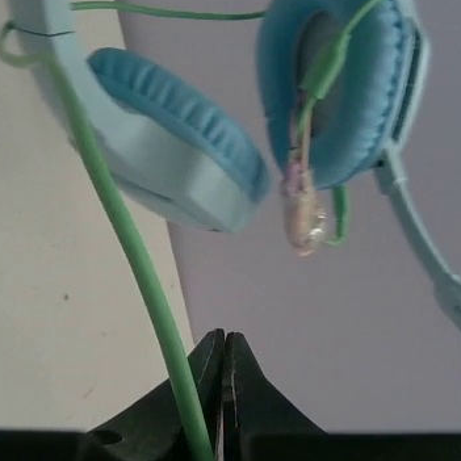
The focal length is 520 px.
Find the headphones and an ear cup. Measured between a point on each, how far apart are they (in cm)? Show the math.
Headphones: pixel (179, 155), depth ≈ 23.7 cm
Ear cup: pixel (137, 83), depth ≈ 22.9 cm
Gap across the image ≈ 3.5 cm
Depth gap = 23.7 − 22.9 = 0.8 cm
Straight-line distance = √(gap across the image² + depth gap²) = √(3.5² + 0.8²) = 3.6 cm
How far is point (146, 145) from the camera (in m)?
0.235
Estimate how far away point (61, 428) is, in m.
0.535
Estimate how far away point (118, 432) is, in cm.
7.4
